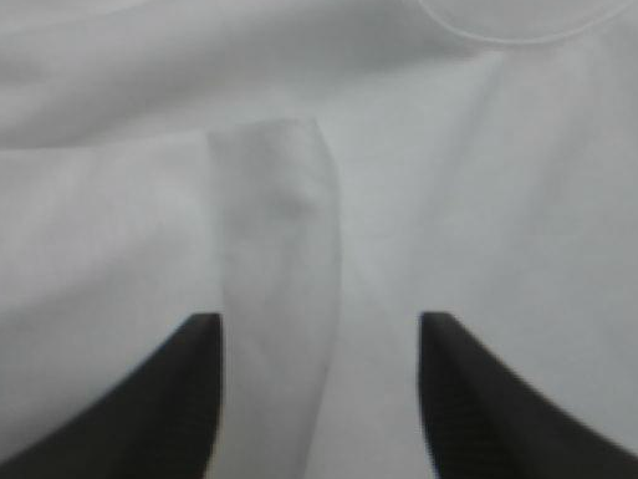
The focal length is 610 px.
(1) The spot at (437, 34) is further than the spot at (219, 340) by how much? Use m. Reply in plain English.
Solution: The spot at (437, 34) is farther by 0.066 m.
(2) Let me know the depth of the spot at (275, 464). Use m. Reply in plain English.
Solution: It's 0.161 m away.
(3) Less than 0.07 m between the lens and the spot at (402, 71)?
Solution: no
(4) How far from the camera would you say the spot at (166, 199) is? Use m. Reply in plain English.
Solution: Close to 0.159 m.
